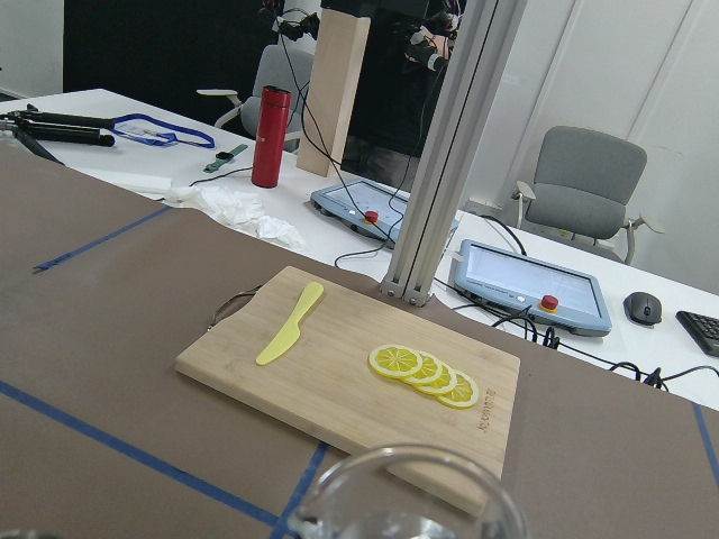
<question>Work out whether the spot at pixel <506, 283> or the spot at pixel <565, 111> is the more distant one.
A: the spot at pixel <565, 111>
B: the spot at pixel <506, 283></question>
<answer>A: the spot at pixel <565, 111></answer>
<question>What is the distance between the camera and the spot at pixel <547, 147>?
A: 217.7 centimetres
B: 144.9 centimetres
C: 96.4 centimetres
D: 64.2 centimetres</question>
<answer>A: 217.7 centimetres</answer>
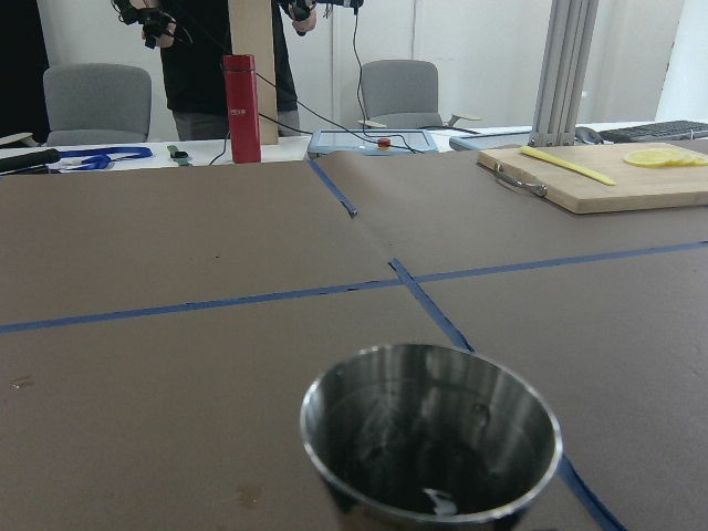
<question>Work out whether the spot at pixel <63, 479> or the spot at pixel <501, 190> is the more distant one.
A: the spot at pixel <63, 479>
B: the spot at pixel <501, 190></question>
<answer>B: the spot at pixel <501, 190></answer>
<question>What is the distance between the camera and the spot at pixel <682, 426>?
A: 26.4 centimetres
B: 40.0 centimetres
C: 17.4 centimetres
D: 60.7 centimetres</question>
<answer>A: 26.4 centimetres</answer>
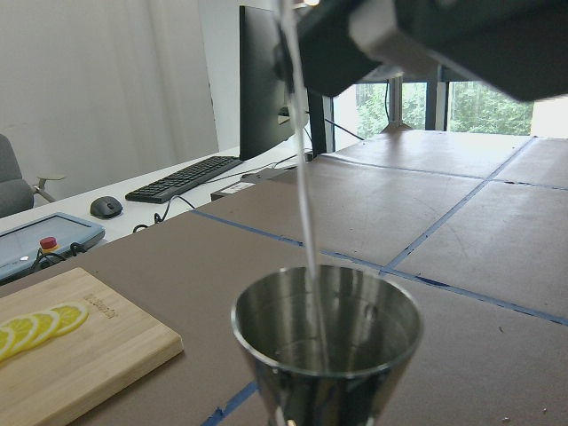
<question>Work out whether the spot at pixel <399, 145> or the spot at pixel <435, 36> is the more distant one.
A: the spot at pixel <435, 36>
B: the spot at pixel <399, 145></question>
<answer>B: the spot at pixel <399, 145></answer>
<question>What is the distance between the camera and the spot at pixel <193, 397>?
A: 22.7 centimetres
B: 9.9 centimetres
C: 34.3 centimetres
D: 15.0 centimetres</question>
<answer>C: 34.3 centimetres</answer>
